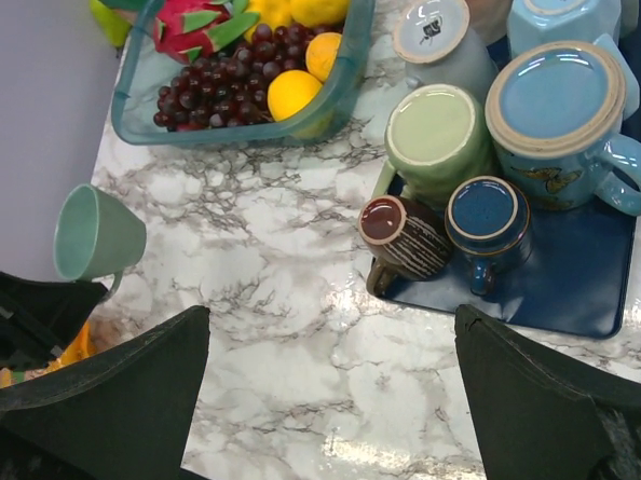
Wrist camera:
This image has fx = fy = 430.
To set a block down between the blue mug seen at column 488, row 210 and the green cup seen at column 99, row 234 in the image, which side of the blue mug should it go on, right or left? left
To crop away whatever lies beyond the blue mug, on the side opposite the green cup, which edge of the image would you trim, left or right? right
